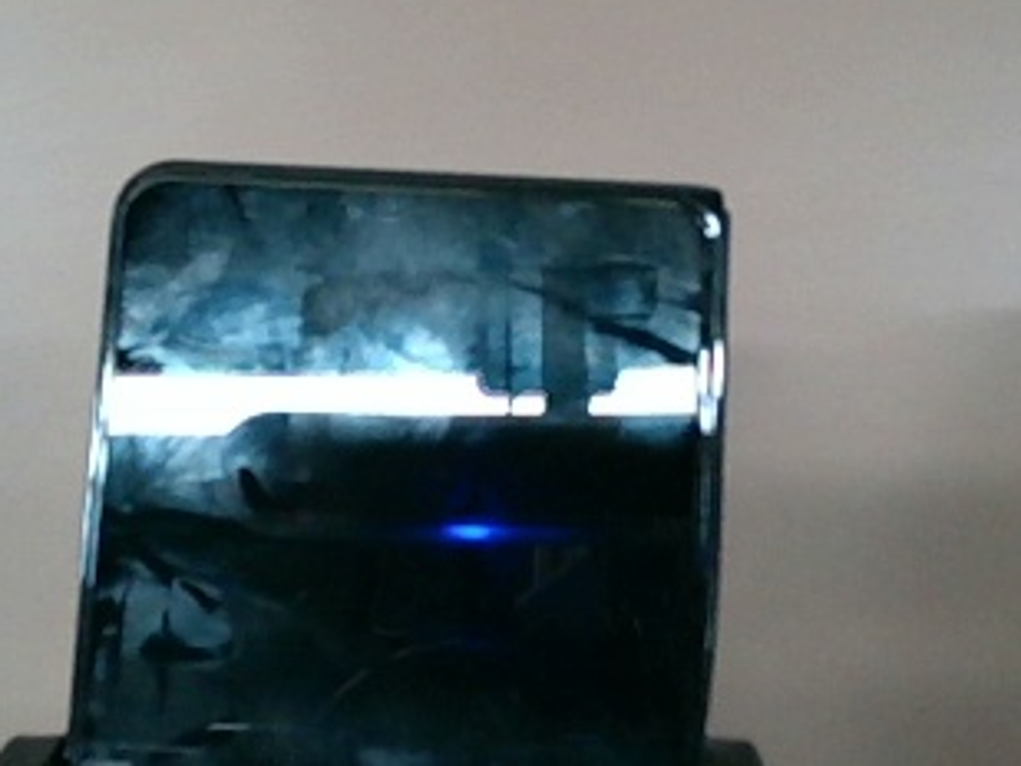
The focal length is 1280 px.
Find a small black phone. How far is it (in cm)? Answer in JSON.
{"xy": [394, 638], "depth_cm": 14.6}
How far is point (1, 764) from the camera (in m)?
0.143
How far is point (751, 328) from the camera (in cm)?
30.2
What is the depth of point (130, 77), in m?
0.282
